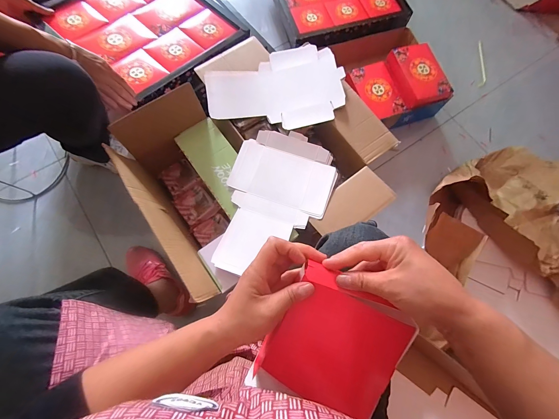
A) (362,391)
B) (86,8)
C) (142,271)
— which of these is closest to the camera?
(362,391)

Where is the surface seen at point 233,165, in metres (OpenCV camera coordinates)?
(-0.111, -0.107, 0.631)

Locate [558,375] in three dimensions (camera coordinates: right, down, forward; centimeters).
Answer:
(20.9, 12.5, 19.7)

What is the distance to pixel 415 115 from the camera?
0.875 metres

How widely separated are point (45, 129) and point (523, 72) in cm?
160.9

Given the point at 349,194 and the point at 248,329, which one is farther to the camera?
the point at 349,194

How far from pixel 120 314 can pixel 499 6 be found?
170.0cm

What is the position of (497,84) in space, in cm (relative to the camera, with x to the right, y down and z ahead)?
(83.4, -48.2, 100.6)

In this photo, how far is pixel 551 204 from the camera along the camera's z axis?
788mm

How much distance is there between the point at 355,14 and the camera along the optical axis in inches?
36.82

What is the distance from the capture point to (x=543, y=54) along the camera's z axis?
41.51 inches

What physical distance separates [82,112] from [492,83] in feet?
4.558

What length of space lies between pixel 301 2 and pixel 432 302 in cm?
110.4

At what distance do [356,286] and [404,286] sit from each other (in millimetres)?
47

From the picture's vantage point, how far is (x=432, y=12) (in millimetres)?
1136

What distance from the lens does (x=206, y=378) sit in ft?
1.156

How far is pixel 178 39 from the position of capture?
75.6 centimetres

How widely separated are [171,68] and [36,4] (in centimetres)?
42.1

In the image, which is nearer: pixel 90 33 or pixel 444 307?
pixel 444 307

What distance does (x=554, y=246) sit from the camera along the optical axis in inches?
28.60

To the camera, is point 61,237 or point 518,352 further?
point 61,237

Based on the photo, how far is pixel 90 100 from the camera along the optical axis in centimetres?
67.7

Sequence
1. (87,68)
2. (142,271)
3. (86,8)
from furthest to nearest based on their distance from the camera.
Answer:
(86,8) → (142,271) → (87,68)
